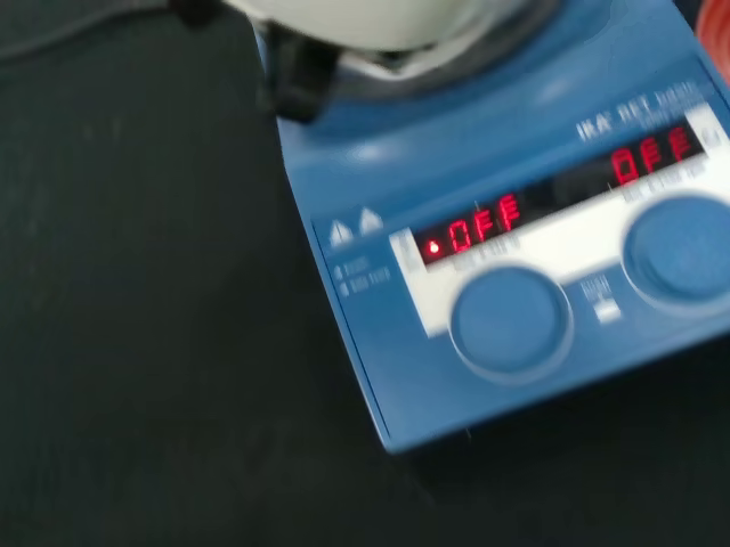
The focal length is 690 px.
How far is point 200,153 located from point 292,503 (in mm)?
202

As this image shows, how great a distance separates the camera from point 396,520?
0.819 feet

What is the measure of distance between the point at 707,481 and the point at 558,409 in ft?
0.169

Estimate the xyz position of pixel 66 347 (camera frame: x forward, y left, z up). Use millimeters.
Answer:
(336, 144, -35)

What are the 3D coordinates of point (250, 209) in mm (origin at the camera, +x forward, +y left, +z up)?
(348, 59, 33)

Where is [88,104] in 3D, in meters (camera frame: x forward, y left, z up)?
(0.445, 0.177, 0.108)

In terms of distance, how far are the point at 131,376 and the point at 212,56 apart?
20.8 cm

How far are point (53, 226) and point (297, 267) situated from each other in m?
0.157

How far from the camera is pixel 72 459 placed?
0.303 m

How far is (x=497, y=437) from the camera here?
25.3 centimetres

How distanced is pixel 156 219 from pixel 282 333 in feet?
0.358

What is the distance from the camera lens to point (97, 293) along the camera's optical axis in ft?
1.145

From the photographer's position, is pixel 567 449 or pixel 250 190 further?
pixel 250 190

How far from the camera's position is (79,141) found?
0.421 meters

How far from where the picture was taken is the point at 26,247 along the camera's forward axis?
0.382 m

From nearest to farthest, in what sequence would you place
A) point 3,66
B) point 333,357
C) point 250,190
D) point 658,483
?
point 658,483 → point 333,357 → point 250,190 → point 3,66

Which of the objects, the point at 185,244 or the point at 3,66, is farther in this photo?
the point at 3,66

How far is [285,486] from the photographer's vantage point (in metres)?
0.268

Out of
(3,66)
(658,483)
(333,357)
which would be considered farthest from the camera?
(3,66)

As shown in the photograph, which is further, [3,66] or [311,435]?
[3,66]

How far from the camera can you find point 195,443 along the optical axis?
0.949 feet

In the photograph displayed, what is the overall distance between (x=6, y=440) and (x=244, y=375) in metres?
0.117

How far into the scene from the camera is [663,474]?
0.760ft
